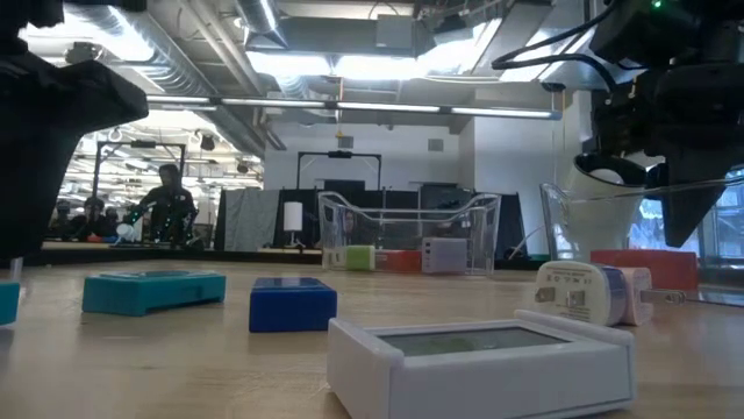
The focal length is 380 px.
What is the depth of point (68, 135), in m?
0.173
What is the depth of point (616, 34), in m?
0.342
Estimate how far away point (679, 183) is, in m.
0.300
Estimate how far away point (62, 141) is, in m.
0.170
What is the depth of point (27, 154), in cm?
16.3
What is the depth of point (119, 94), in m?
0.193
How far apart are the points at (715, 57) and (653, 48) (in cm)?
4.9
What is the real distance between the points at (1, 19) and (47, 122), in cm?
4.3
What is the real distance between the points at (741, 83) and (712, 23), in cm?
13.6
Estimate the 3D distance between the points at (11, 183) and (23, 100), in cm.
4.2
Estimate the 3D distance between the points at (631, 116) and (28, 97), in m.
0.438
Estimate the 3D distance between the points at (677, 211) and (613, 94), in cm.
12.1
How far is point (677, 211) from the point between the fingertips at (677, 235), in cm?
3.2
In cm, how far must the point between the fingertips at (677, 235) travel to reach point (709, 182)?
5.2
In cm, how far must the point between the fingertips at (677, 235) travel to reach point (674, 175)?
5.4
